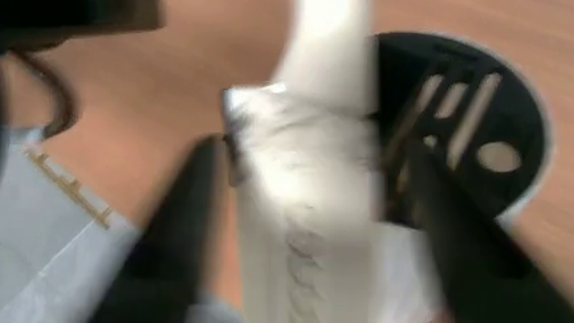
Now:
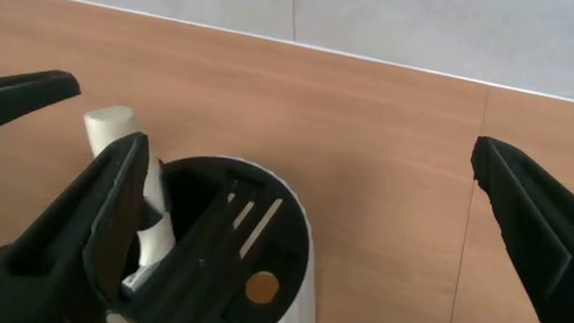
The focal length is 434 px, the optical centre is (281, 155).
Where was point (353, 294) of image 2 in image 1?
[529, 246]
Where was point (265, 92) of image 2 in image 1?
[439, 16]
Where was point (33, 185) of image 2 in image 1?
[195, 81]
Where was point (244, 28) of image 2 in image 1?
out of view
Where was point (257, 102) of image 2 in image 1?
[429, 27]
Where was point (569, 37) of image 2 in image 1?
out of view
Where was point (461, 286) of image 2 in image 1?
out of view
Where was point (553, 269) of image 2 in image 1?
on the gripper
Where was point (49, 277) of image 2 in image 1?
on the gripper
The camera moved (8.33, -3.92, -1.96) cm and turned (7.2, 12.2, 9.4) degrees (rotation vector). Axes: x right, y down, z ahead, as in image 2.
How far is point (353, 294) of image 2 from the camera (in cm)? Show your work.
In image 1: (529, 246)
Lens distortion: small
Corrected for the turn = (529, 246) rotated by (-7.2, -12.2, -9.4) degrees = (438, 261)
Disparity in x = 438 - 353 = 85 px
Pixels from centre = 438 - 281 = 157 px
Depth = (focal length · move right - pixels from centre · move ahead) / disparity = (434 · 8.33 - 157 · (-1.96)) / 85 = (3615.22 - (-307.72)) / 85 = 3922.94 / 85 = 46.2 cm
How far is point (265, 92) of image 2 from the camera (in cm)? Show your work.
In image 1: (439, 16)
Lens distortion: small
Corrected for the turn = (439, 16) rotated by (-7.2, -12.2, -9.4) degrees = (319, 64)
Disparity in x = 319 - 265 = 54 px
Pixels from centre = 319 - 281 = 38 px
Depth = (focal length · move right - pixels from centre · move ahead) / disparity = (434 · 8.33 - 38 · (-1.96)) / 54 = (3615.22 - (-74.48)) / 54 = 3689.7 / 54 = 68.3 cm
